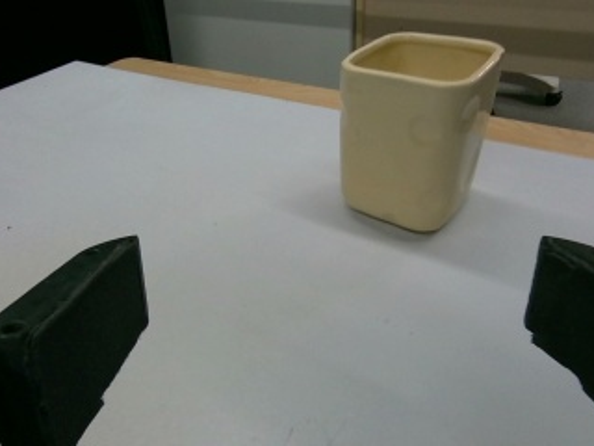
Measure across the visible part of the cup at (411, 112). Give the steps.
Physical size ≈ 13.0 cm
Edges: (390, 221), (428, 33)
Apparent size = √((428 − 390)² + (221 − 33)²) = 192 px
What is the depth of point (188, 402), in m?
0.200
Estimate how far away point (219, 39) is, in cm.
171.3
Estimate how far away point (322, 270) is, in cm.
26.3
